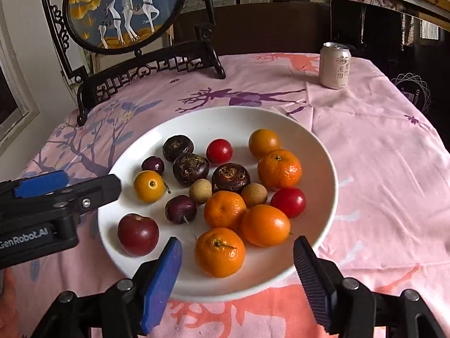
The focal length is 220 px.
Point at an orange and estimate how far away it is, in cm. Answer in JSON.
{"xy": [219, 252], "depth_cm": 15.6}
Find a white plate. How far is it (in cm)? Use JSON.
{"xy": [233, 123], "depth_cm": 30.0}
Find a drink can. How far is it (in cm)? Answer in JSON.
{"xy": [333, 67], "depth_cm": 36.1}
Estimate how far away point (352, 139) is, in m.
0.279
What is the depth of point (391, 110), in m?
0.315
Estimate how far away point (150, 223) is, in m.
0.182
